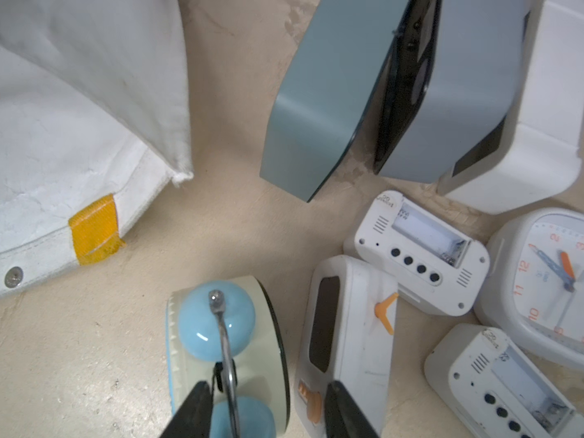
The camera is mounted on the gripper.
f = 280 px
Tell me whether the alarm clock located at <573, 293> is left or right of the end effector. Right.
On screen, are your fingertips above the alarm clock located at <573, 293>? No.
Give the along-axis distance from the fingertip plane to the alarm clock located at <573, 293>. 8.7 cm.
